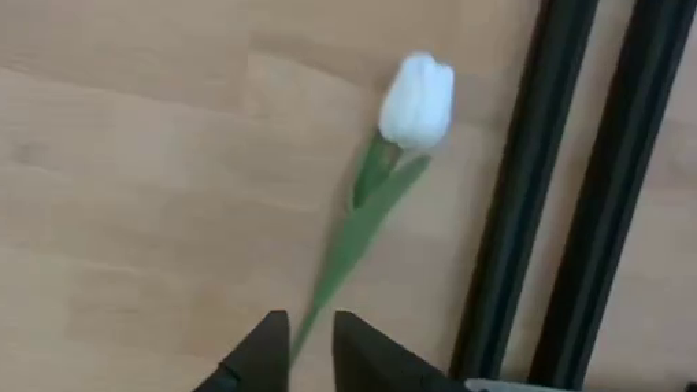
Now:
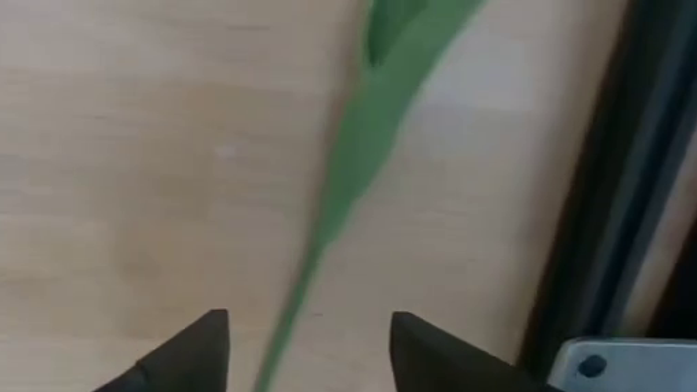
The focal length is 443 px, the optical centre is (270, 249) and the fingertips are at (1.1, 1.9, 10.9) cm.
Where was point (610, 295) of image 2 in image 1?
[492, 353]
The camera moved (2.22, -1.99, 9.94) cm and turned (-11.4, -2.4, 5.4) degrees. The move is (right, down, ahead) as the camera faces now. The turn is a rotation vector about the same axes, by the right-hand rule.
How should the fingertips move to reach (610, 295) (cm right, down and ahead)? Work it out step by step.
In image 1: (492, 353)
Lens distortion: small
With the camera's turn undone = (492, 353) rotated by (11.4, 2.4, -5.4) degrees = (515, 242)
Shift in x = 515 - 610 = -95 px
Pixels from centre = 515 - 270 = 245 px
Depth = (focal length * move right - pixels from centre * move ahead) / shift = (443 * 2.22 - 245 * 9.94) / (-95) = (983.46 - 2435.3) / (-95) = -1451.84 / (-95) = 15.3 cm
Right of the camera ~ 11.9 cm
Down from the camera ~ 1.6 cm
Offset = (right, down, depth) - fingertips = (11.9, 1.6, 15.3) - (1.1, 1.9, 10.9) = (10.8, -0.3, 4.4) cm
Between the fingers? no
